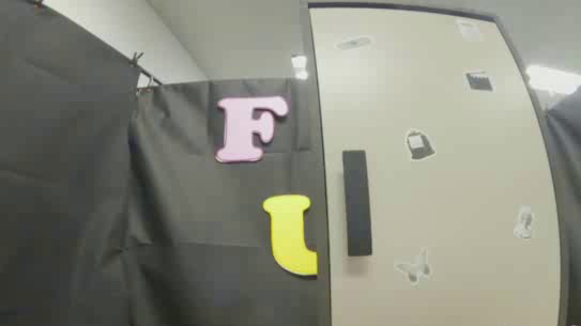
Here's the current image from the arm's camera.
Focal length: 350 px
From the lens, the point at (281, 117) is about 129.2 cm away.
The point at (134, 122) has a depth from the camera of 131.6 cm.
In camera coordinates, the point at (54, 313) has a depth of 81.9 cm.
